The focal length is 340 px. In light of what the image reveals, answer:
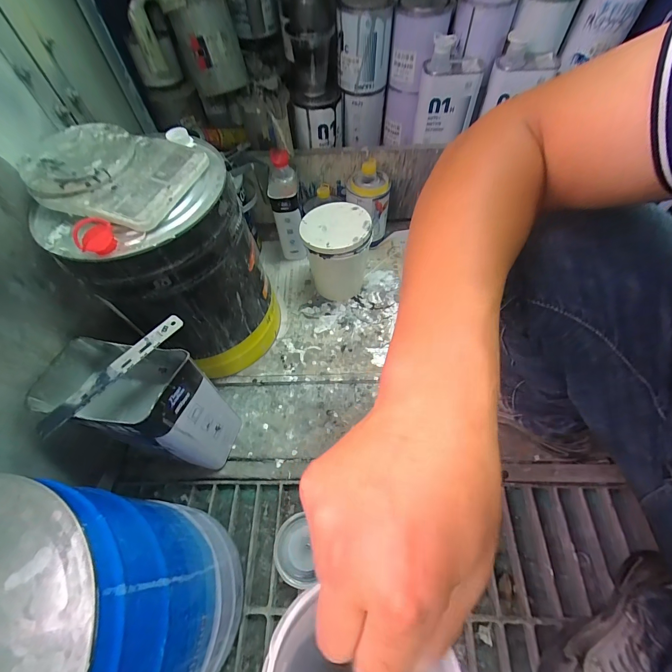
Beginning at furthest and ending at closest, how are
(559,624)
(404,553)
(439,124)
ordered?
(439,124)
(559,624)
(404,553)

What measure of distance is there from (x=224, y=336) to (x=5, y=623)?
1.354ft

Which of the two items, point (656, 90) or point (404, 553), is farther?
point (656, 90)

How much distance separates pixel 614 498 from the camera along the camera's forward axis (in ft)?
1.814

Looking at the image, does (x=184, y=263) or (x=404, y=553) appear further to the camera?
(x=184, y=263)

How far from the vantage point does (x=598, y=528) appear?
1.774 ft

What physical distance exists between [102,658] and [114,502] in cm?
14.7

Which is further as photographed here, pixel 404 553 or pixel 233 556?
pixel 233 556

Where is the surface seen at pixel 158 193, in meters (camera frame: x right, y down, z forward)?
(-0.217, -0.175, 0.410)

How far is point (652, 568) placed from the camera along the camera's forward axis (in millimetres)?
457

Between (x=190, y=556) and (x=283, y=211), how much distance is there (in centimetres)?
63.7

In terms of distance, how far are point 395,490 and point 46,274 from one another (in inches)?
22.38

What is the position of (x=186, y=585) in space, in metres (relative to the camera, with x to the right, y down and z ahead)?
(-0.163, 0.273, 0.366)

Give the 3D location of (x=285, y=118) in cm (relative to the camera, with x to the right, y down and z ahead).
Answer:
(-10.1, -43.7, 67.3)

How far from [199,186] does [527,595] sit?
77.1 cm

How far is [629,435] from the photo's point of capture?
351 millimetres

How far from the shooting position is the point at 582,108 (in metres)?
0.194

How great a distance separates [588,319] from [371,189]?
59.6 cm

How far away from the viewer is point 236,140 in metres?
0.805

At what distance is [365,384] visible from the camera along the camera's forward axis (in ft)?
2.258

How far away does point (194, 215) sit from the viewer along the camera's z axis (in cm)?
41.8

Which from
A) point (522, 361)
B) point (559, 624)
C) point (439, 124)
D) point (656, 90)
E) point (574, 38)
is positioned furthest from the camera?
point (439, 124)

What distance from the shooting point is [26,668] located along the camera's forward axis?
22.6 centimetres
